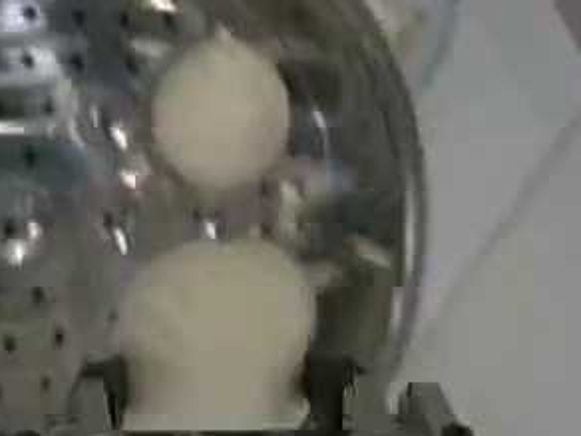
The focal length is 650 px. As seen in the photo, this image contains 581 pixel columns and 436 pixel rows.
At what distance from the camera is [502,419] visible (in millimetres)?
542

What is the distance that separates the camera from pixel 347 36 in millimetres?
327

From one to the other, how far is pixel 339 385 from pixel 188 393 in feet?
0.14

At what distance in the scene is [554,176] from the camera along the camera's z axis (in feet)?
2.40

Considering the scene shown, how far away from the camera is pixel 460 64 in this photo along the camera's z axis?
2.194 feet

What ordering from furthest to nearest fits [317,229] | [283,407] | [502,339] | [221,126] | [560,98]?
[560,98] → [502,339] → [317,229] → [221,126] → [283,407]

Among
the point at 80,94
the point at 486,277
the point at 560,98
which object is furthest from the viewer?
the point at 560,98

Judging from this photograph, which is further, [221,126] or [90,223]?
[90,223]

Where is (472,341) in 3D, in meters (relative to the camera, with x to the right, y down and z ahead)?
(0.162, 0.112, 0.623)

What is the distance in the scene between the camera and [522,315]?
61.4cm

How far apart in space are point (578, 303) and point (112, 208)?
1.404 ft

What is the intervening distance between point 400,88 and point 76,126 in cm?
16.3

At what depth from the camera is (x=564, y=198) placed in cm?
69.7

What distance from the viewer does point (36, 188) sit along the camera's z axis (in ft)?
1.00

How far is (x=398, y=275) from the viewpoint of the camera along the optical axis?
0.34 meters

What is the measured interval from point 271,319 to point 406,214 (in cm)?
16.1

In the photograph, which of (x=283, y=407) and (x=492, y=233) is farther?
(x=492, y=233)

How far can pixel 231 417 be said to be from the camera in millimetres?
188

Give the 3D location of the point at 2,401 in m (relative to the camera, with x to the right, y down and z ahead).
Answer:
(-0.140, 0.090, 0.299)

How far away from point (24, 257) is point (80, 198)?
0.04 metres

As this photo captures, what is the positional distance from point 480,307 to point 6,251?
0.48 metres

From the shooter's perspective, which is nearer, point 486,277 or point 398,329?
point 398,329

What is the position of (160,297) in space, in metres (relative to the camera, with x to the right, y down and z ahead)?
(-0.042, 0.025, 0.203)
